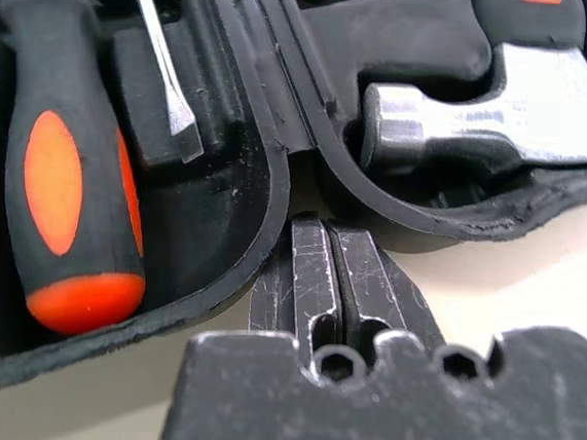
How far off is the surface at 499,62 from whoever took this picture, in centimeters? Its depth is about 11.9 centimeters.
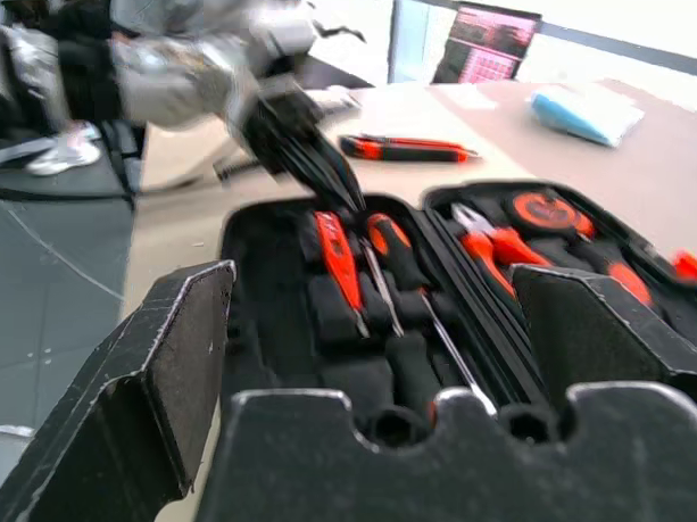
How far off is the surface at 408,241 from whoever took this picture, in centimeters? Its depth is about 32.0 centimeters.
